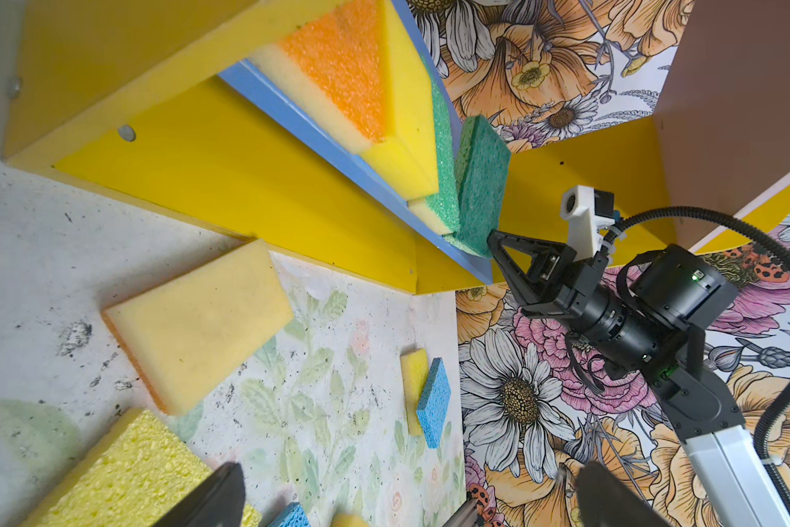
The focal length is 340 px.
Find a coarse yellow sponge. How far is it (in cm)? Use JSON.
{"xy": [138, 472], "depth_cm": 18.7}
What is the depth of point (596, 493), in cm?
8.9
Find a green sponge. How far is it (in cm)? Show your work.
Pixel: (484, 154)
Edge pixels: (467, 252), (488, 123)
Apparent size = sqrt((488 - 467)**2 + (252 - 123)**2) = 131 px
True size ~ 12.1 cm
Distance from the camera = focal length * true size / apparent size = 340 * 12.1 / 131 = 31.4 cm
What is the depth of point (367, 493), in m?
0.41
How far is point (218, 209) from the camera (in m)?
0.26
